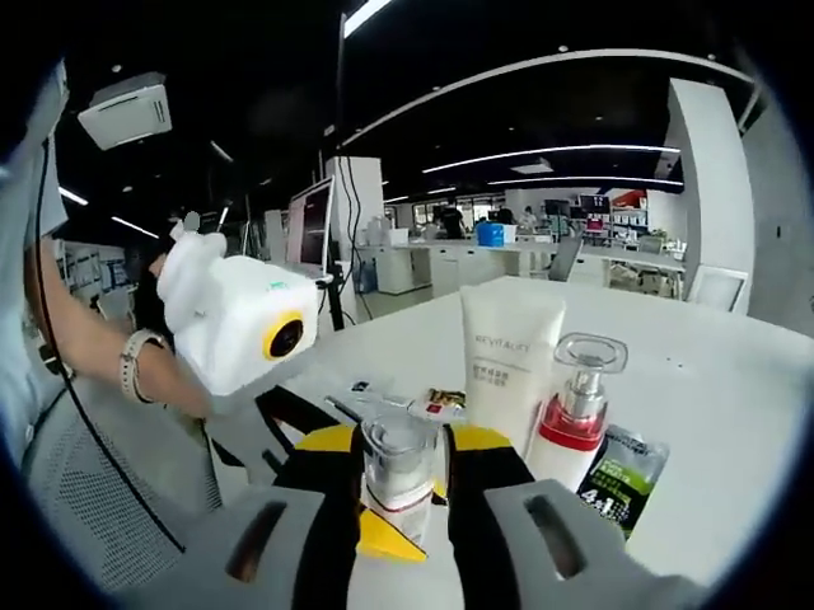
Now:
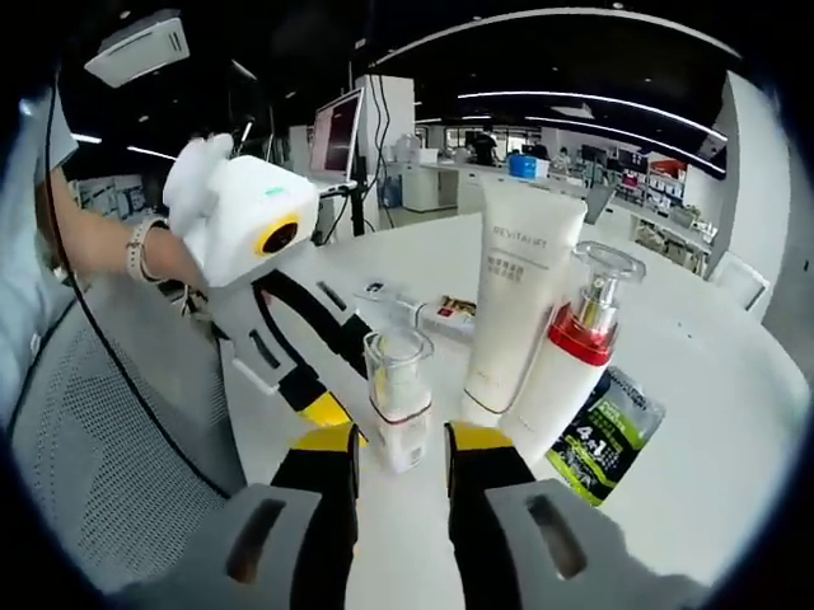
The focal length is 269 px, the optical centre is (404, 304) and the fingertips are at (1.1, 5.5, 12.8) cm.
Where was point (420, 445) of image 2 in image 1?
[420, 531]
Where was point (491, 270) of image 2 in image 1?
[477, 377]
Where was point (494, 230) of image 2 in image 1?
[476, 338]
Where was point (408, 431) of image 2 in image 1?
[409, 518]
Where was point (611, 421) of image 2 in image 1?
[614, 477]
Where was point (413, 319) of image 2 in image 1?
[406, 414]
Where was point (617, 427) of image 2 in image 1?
[622, 481]
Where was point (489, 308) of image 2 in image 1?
[479, 413]
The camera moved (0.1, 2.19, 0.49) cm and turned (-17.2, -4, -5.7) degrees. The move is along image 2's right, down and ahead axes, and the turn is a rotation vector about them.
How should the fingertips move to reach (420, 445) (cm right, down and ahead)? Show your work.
Same point in image 1: (420, 531)
Lens distortion: too large to triangulate
Depth by eye ≈ 16.1 cm
Right of the camera ≈ 1.1 cm
Down from the camera ≈ 9.4 cm
From the fingertips = (right, down, depth) − fingertips = (1.1, 9.4, 16.1) − (1.1, 5.5, 12.8) = (0.0, 3.9, 3.3) cm
Is that point where the fingertips would close? no
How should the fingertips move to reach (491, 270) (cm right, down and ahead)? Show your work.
Same point in image 1: (477, 377)
Lens distortion: too large to triangulate
Depth by eye ≈ 14.7 cm
Right of the camera ≈ 5.0 cm
Down from the camera ≈ -2.0 cm
From the fingertips = (right, down, depth) − fingertips = (5.0, -2.0, 14.7) − (1.1, 5.5, 12.8) = (3.9, -7.5, 1.9) cm
Is that point where the fingertips would close? no
